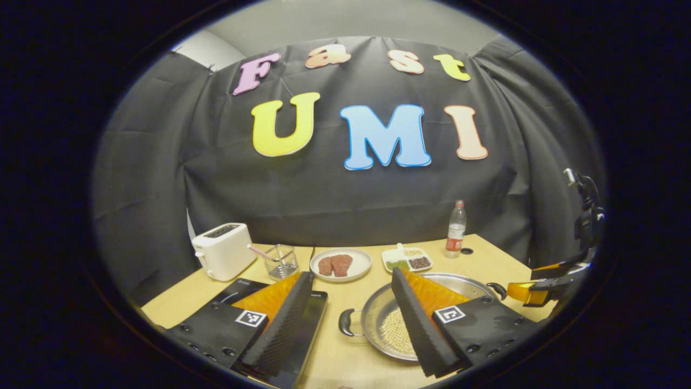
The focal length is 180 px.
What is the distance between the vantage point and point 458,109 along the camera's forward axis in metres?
0.61

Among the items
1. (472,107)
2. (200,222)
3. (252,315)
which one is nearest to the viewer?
(252,315)

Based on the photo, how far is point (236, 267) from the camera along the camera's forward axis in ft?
1.58

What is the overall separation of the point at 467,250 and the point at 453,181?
13.45 inches

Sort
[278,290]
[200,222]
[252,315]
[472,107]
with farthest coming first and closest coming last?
[200,222]
[472,107]
[278,290]
[252,315]

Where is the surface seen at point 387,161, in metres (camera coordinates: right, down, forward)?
(0.176, -0.164, 0.683)

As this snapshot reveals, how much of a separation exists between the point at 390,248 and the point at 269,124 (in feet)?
2.73

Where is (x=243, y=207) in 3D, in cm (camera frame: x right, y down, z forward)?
(-50.1, 5.8, 74.5)

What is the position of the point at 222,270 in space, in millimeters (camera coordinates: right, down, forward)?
(-407, 277, 415)

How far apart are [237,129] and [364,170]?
0.69 metres

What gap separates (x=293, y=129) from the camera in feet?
2.29

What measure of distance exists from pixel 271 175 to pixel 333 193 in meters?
0.29

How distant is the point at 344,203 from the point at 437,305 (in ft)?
2.11

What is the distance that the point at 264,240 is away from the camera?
0.78m

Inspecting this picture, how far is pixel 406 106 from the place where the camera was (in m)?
0.64

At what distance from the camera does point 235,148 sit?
704mm

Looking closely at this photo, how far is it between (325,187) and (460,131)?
699 mm

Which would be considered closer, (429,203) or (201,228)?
(429,203)

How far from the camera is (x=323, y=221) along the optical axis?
2.395 ft

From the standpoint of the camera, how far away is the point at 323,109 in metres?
0.68

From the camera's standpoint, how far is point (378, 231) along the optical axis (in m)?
0.71

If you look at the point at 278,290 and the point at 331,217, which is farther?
the point at 331,217

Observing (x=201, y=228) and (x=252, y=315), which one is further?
(x=201, y=228)
